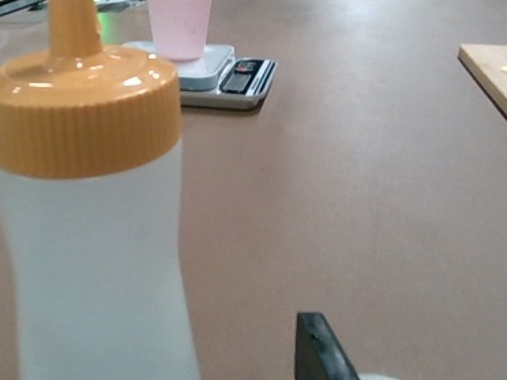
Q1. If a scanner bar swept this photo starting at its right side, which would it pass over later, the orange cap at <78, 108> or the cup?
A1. the orange cap

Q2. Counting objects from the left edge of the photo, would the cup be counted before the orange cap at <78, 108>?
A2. no

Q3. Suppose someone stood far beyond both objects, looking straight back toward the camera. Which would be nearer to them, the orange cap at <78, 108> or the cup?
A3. the cup

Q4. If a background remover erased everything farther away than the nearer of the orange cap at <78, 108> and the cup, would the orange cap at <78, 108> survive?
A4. yes

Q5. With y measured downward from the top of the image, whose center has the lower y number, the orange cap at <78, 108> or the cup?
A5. the cup

